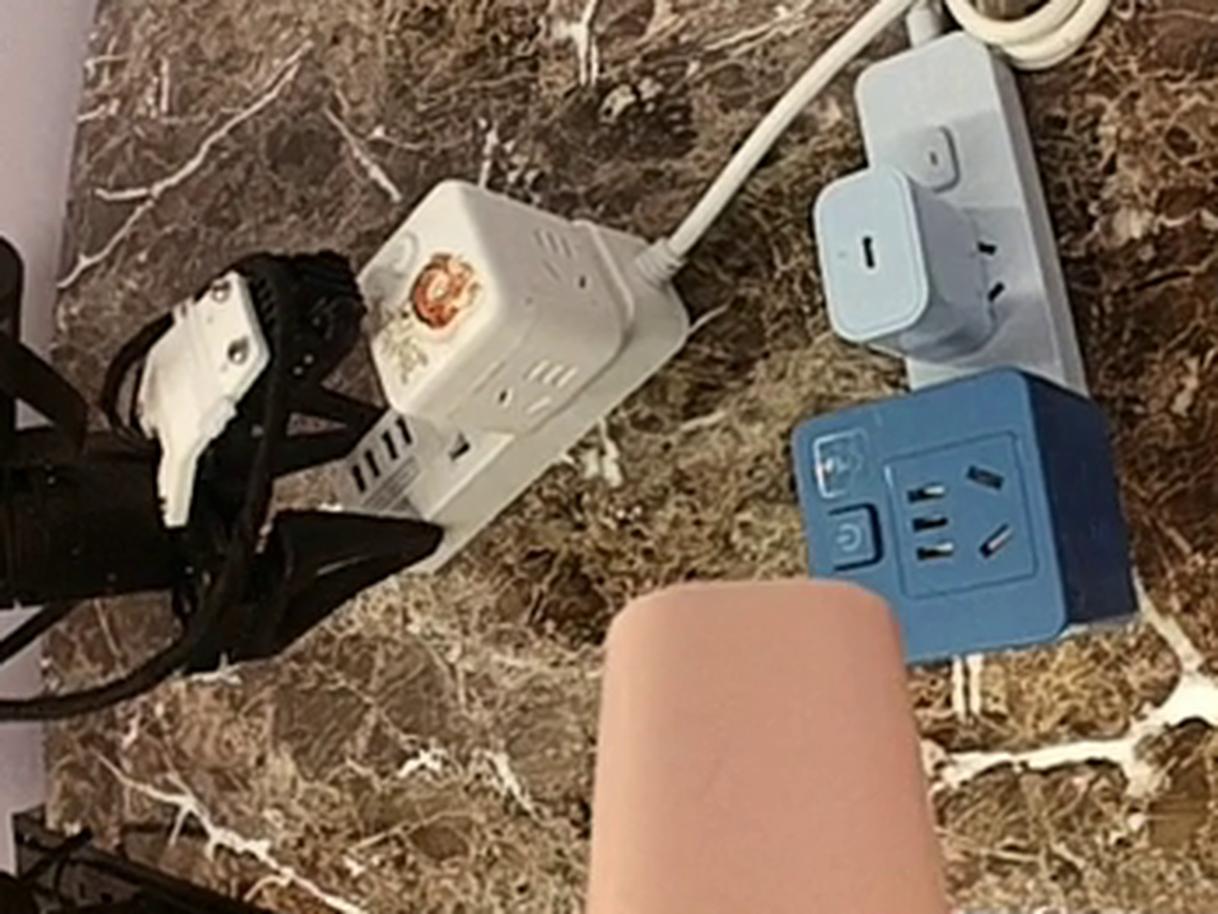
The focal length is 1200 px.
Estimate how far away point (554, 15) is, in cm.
46.3
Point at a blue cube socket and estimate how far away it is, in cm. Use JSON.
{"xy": [960, 502], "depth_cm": 25.3}
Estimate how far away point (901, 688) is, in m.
0.099
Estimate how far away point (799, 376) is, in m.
0.380
